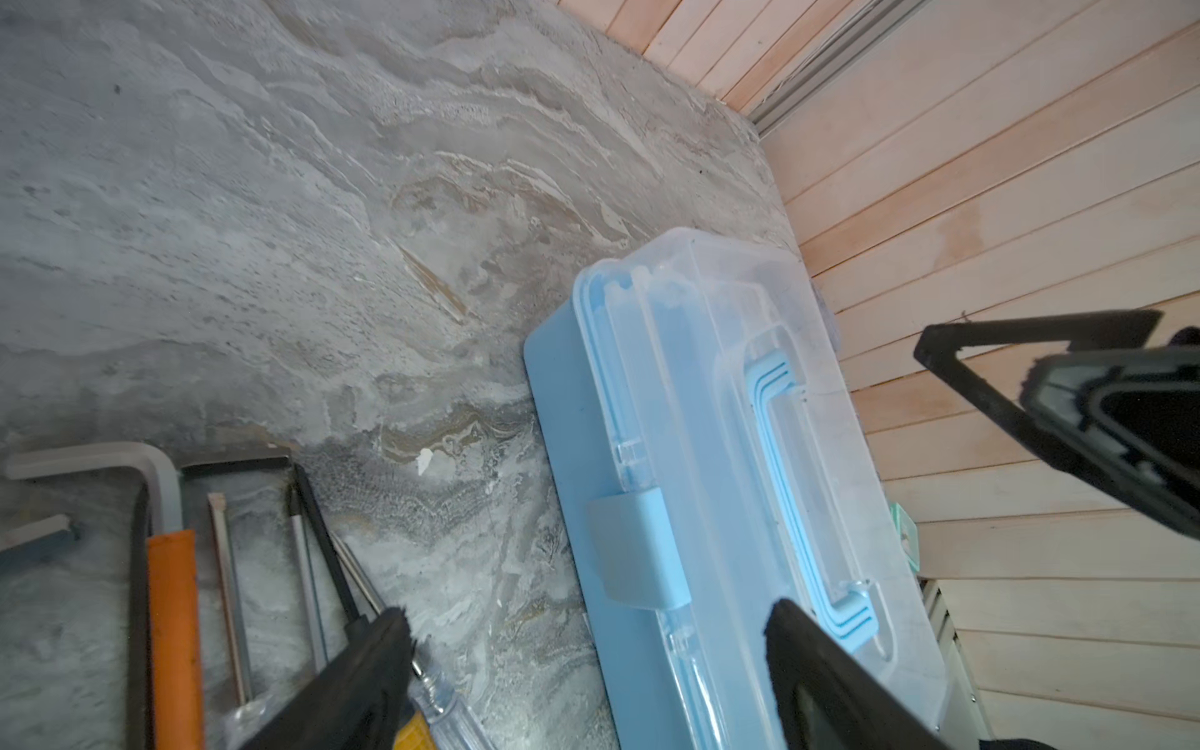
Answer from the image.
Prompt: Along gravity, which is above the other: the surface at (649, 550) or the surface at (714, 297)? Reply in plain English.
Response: The surface at (714, 297) is higher.

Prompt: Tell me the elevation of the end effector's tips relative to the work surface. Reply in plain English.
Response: I'd estimate 0.13 meters.

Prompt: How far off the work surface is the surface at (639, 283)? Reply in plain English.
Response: Its height is 0.10 meters.

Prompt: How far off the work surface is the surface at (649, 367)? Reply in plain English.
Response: It's 0.10 meters up.

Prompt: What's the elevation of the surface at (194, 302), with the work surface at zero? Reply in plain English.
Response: Its height is 0.00 meters.

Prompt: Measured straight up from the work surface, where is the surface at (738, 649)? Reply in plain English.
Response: Its height is 0.10 meters.

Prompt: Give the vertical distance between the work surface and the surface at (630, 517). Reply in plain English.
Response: It's 0.07 meters up.

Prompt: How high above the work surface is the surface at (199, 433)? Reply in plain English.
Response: It's 0.00 meters up.

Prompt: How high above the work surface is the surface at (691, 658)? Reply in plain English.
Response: Its height is 0.08 meters.

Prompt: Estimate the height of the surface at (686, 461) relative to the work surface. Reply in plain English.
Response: It's 0.10 meters up.

